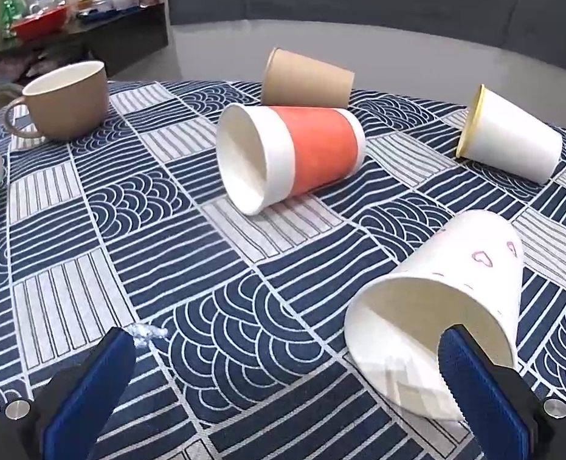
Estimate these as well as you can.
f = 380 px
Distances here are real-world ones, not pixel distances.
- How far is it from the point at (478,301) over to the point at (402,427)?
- 0.076m
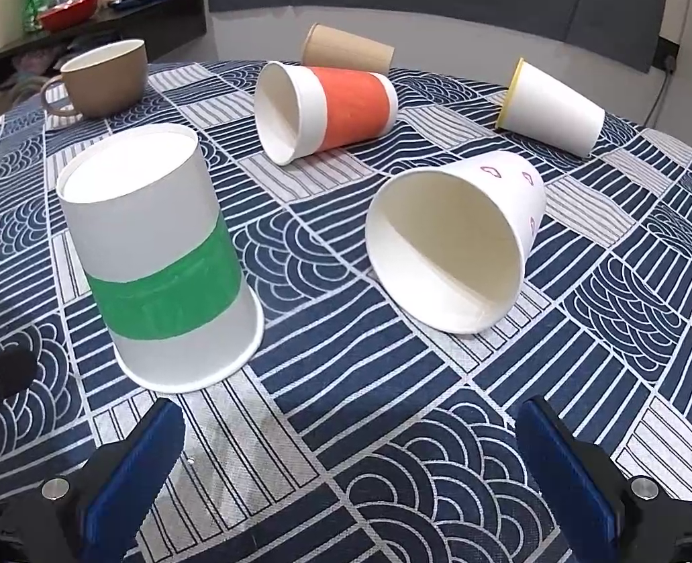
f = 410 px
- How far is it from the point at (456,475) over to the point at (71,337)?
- 0.193m
